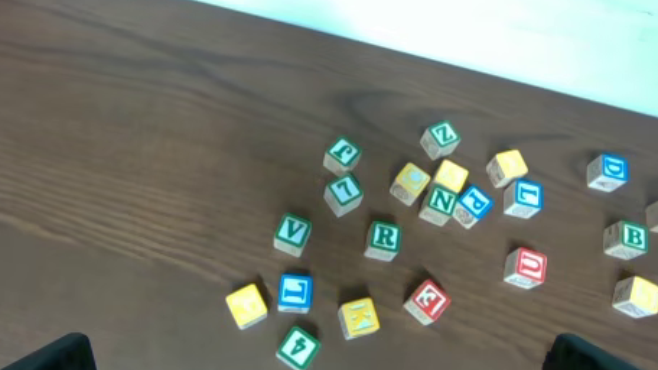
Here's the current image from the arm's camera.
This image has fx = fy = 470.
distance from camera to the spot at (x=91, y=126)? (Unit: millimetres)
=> 528 millimeters
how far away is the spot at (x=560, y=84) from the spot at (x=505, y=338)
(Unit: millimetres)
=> 343 millimeters
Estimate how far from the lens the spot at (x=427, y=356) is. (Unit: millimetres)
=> 462 millimeters
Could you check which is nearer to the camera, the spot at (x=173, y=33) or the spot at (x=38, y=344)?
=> the spot at (x=38, y=344)
